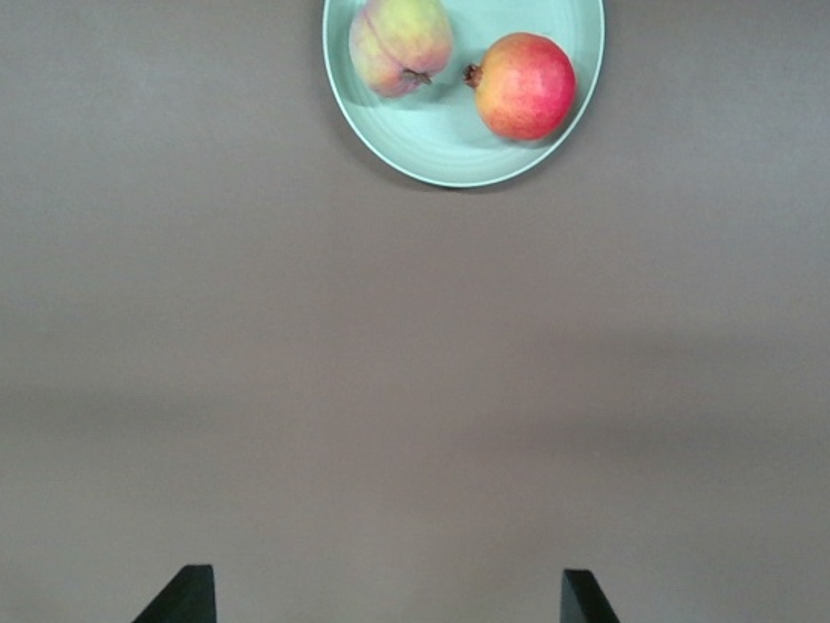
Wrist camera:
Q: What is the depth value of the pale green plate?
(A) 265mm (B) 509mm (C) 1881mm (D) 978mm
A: B
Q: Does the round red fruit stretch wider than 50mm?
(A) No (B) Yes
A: B
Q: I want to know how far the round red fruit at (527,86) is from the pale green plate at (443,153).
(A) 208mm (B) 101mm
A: B
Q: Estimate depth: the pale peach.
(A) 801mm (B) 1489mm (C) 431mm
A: C
